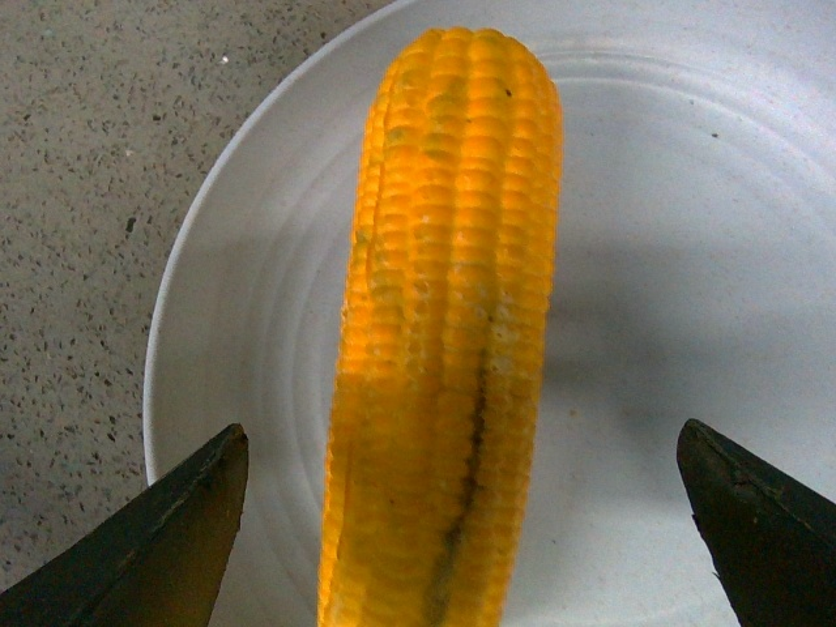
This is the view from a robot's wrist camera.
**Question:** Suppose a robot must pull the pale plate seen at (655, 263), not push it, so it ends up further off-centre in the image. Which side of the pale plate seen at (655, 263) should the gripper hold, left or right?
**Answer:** right

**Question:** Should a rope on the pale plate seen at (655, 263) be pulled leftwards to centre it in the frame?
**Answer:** yes

